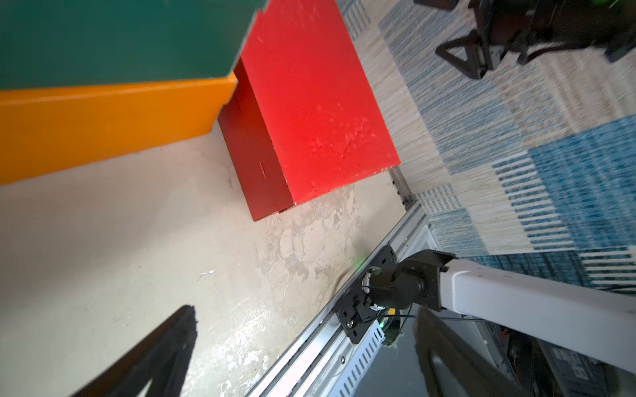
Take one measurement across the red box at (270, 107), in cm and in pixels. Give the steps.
Physical size: about 26.1 cm
Endpoints: (221, 127), (363, 71)
Apparent size = sqrt((363 - 221)^2 + (127 - 71)^2) = 153 px
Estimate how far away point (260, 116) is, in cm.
25.7
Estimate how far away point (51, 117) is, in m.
0.167
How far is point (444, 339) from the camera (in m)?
0.077
